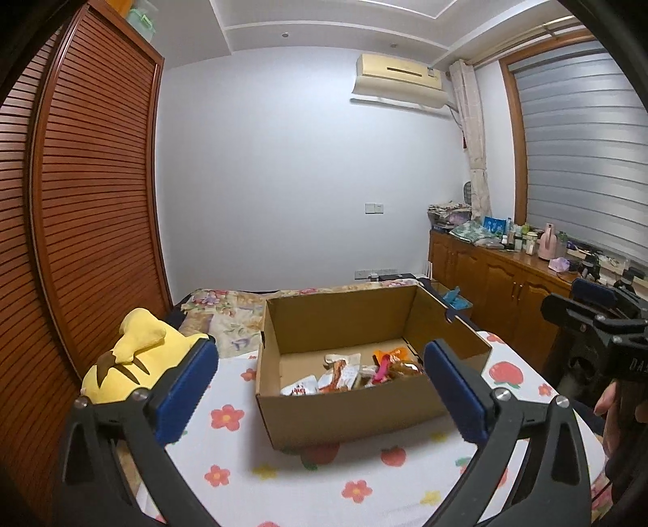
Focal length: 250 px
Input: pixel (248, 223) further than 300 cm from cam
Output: no
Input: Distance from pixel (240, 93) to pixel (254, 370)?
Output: approximately 215 cm
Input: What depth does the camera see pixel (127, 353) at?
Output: approximately 45 cm
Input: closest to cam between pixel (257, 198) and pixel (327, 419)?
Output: pixel (327, 419)
